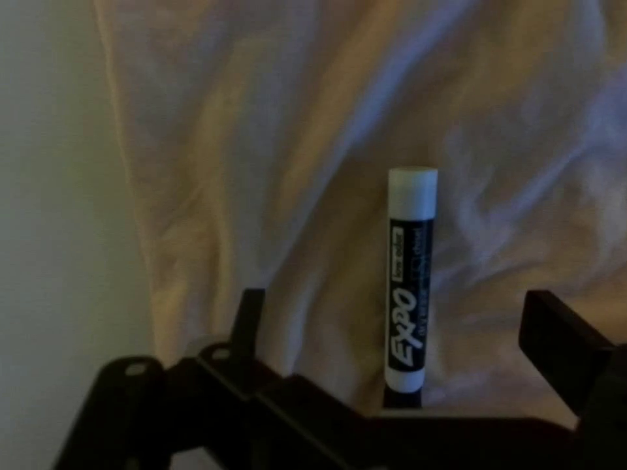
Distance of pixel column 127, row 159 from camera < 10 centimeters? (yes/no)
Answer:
no
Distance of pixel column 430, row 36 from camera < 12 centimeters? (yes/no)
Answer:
no
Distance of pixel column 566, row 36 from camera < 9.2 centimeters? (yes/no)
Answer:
no
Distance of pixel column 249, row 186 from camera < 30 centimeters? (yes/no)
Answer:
yes
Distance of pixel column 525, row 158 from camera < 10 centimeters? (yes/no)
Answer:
no
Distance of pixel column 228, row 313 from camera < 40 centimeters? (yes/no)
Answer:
yes
